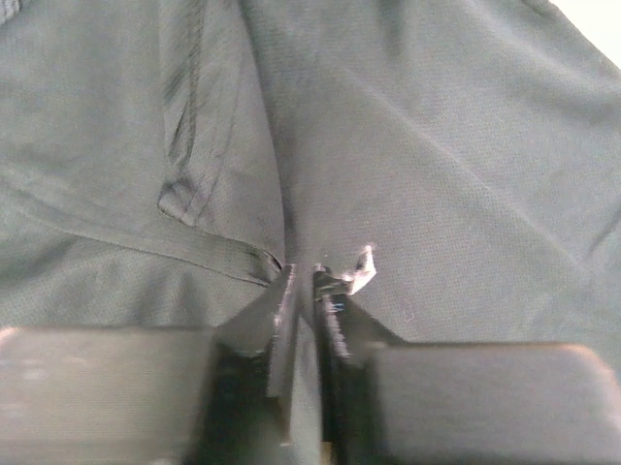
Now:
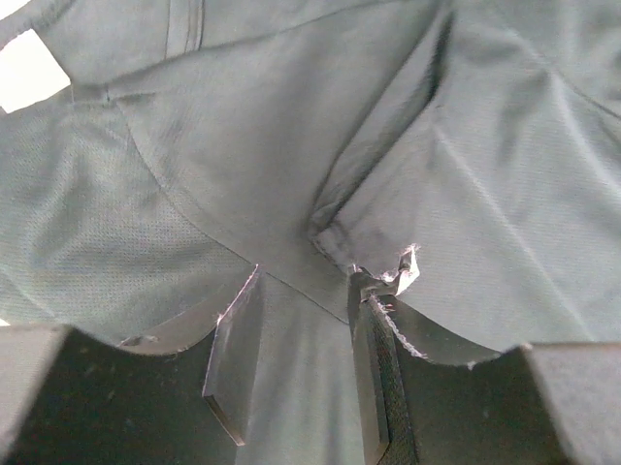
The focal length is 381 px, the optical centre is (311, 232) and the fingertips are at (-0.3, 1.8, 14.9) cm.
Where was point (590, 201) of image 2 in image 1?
[506, 78]
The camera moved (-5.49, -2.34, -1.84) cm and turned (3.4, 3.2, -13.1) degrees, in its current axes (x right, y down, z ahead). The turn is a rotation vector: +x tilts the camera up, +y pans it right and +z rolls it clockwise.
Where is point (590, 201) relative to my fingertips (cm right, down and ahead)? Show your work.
Same point in image 1: (506, 78)
Lens distortion: small
With the camera's turn undone = (506, 78) rotated by (-3.4, -3.2, 13.1) degrees = (502, 151)
Shift in x = 502 − 590 = -88 px
Pixels from centre = 502 − 311 = 191 px
Depth = (focal length × move right − pixels from centre × move ahead) / shift = (381 × (-5.49) − 191 × (-1.84)) / (-88) = (-2091.69 − (-351.44)) / (-88) = -1740.25 / (-88) = 19.8 cm
Right of the camera ≈ 14.7 cm
Down from the camera ≈ -1.6 cm
Offset = (right, down, depth) − fingertips = (14.7, -1.6, 19.8) − (-0.3, 1.8, 14.9) = (15.0, -3.4, 4.9) cm
Between the fingers? no
